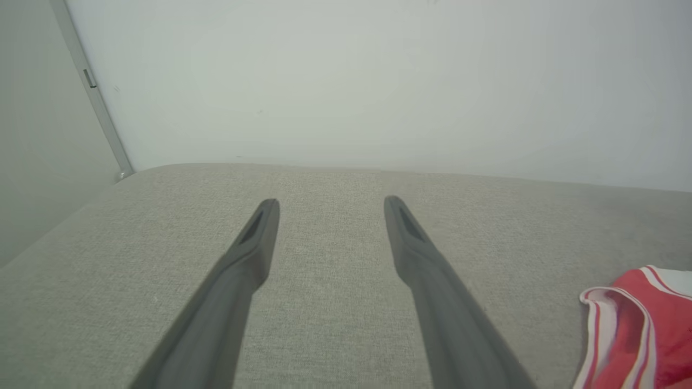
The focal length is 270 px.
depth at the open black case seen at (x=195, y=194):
no open black case visible
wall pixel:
(x=379, y=81)
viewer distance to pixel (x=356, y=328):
19.8 cm
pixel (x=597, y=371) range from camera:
17.4 cm
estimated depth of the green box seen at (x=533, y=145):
can't see any green box
